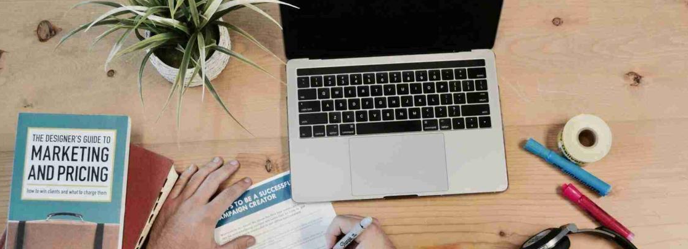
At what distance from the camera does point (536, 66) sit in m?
0.95

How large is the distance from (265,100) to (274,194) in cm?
15

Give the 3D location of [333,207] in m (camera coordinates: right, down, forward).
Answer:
(-0.02, 0.13, 0.89)

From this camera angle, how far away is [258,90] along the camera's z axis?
37.0 inches

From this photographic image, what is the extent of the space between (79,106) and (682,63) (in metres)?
0.99

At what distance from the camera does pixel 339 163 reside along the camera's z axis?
34.9 inches

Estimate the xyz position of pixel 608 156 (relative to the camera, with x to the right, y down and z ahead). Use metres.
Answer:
(0.42, 0.05, 0.91)

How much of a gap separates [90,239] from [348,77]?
45cm

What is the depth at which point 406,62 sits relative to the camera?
3.01 feet

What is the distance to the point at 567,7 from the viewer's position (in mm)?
979

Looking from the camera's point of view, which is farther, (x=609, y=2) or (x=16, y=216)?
(x=609, y=2)

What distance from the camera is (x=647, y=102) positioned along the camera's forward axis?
936mm

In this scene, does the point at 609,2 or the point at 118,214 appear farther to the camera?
the point at 609,2

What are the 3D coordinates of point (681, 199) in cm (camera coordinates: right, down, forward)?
(53, 12, 90)

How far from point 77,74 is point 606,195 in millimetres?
876

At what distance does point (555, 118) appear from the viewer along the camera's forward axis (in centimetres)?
93

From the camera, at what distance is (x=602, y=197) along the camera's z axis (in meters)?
0.90

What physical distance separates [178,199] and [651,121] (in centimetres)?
77

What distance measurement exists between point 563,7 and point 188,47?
63 cm

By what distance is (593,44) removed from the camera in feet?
3.16
